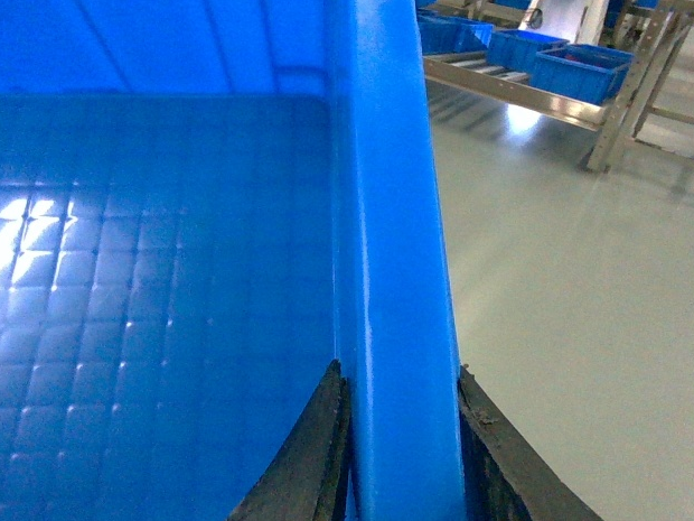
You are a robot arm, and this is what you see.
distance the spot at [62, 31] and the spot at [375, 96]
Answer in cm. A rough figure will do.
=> 26
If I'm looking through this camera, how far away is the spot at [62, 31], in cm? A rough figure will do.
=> 26
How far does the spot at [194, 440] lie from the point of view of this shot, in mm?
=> 208
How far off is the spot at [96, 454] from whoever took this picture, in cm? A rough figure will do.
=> 21
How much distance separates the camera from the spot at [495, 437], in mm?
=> 68
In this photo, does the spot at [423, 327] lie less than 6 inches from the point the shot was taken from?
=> Yes
